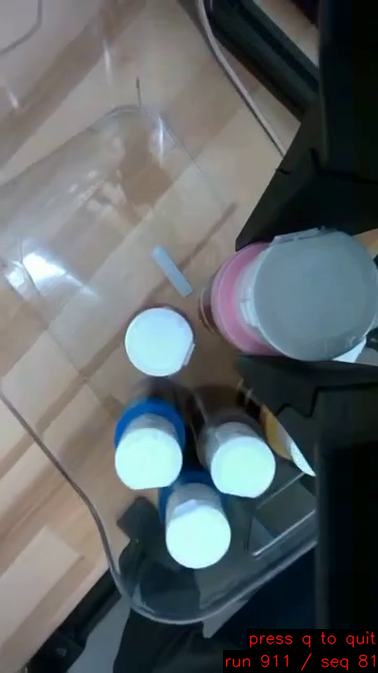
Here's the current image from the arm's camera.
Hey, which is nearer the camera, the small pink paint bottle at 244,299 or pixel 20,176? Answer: I'd say the small pink paint bottle at 244,299.
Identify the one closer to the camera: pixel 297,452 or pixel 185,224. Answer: I'd say pixel 297,452.
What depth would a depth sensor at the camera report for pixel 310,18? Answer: About 23.1 centimetres from the camera.
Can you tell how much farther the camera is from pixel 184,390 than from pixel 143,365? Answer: Roughly 10.7 centimetres farther from the camera.
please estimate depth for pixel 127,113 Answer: It's roughly 22.8 centimetres from the lens.
